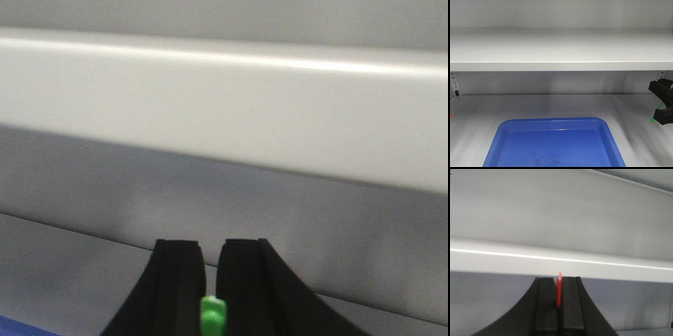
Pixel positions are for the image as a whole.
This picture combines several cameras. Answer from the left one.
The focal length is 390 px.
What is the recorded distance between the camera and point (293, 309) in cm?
7.9

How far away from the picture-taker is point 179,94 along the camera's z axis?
0.269 ft

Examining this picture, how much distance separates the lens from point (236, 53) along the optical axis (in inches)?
3.08

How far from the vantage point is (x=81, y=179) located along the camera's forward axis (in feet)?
1.701

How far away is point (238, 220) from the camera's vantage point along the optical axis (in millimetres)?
455

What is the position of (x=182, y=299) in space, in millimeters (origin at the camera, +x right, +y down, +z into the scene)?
(-9, 28, 86)

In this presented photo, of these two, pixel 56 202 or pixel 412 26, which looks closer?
pixel 412 26

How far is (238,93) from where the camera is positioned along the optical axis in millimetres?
79

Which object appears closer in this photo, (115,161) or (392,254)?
(392,254)

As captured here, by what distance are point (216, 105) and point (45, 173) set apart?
20.39 inches

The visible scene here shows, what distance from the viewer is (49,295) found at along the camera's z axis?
16.28 inches

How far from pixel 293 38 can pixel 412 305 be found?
0.293 m

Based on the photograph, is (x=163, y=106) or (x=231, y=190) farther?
(x=231, y=190)

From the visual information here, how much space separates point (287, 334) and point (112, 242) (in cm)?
47.8

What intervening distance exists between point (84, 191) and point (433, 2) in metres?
0.440

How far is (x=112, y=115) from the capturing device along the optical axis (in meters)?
0.087

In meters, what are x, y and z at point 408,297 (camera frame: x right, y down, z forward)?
(0.186, 0.131, 0.412)

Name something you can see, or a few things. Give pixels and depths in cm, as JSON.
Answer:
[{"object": "green spoon", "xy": [212, 324], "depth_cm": 8.4}]
